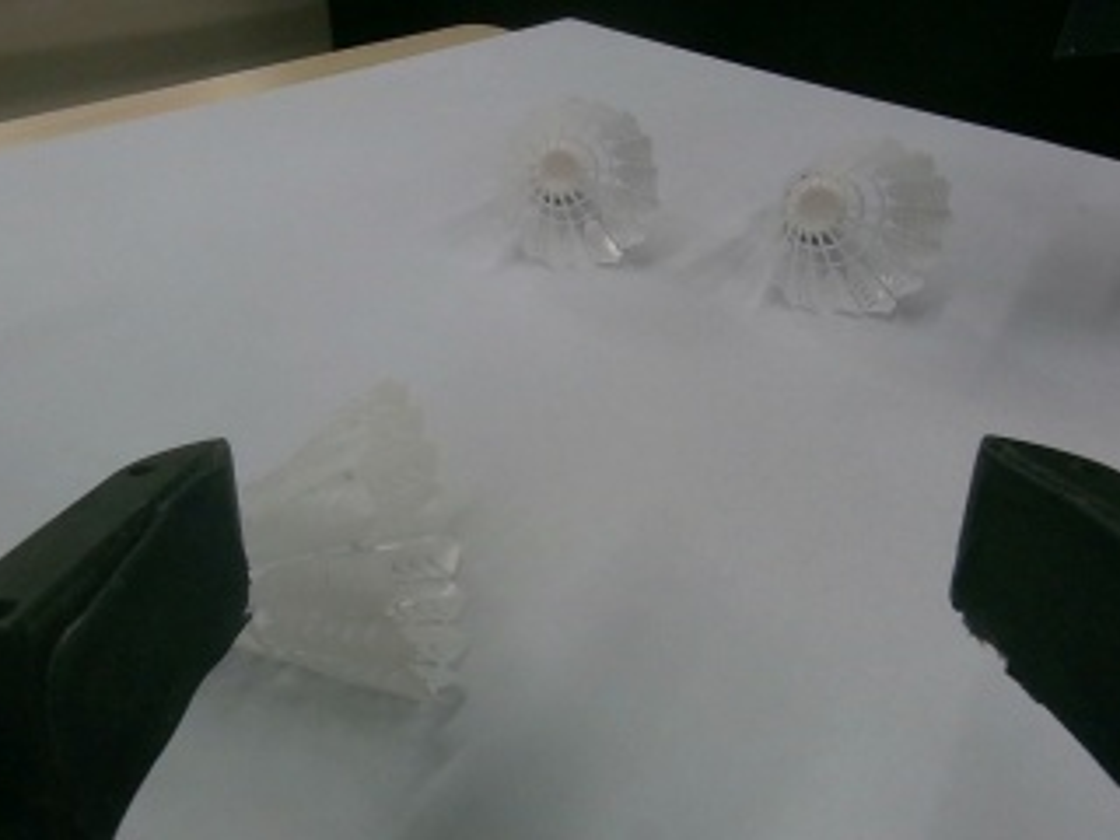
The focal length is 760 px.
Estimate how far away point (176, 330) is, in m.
0.252
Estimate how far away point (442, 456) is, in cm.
21.5
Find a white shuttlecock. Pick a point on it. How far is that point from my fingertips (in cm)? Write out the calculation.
Where the fingertips would meet: pixel (583, 470), depth ≈ 11.4 cm
White shuttlecock: pixel (582, 183), depth ≈ 30.6 cm
Ahead = object depth − fingertip depth = 30.6 − 11.4 = 19.2 cm
Right of the fingertips ≈ 1.6 cm
Down from the fingertips ≈ -10.3 cm
Total distance = √(ahead² + right² + down²) = √(19.2² + 1.6² + (-10.3)²) = 21.8 cm
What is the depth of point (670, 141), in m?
0.403
